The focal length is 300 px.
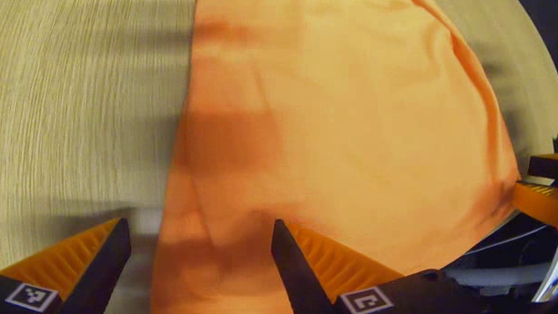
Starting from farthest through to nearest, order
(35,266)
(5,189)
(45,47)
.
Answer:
(45,47), (5,189), (35,266)

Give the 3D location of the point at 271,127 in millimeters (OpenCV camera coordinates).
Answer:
(-5, -22, 192)

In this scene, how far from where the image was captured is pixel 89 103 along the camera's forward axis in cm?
16.0

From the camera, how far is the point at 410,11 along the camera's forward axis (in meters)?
0.25

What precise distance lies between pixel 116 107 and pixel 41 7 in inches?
5.44

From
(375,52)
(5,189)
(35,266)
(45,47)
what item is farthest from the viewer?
(375,52)

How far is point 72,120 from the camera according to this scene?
15.5cm

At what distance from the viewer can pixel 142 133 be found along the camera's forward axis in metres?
0.17

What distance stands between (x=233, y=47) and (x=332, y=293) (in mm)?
184

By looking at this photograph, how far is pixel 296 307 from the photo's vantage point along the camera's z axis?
4.40 inches

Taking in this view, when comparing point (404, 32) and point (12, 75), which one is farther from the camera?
point (404, 32)

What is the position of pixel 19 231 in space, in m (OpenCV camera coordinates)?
(-0.162, 0.069, 0.131)

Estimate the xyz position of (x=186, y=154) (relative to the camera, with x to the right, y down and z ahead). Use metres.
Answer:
(-0.057, -0.001, 0.175)

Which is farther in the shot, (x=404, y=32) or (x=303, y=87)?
(x=404, y=32)

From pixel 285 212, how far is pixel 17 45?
24.9 cm

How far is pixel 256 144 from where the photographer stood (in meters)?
0.19

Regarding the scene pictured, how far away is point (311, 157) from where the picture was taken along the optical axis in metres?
0.20

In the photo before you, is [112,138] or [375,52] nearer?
[112,138]

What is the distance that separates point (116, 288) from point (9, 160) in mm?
123

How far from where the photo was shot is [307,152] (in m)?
0.20

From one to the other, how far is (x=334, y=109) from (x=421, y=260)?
165mm

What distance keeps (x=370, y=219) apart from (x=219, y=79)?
156mm

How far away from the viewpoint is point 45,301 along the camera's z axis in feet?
0.19
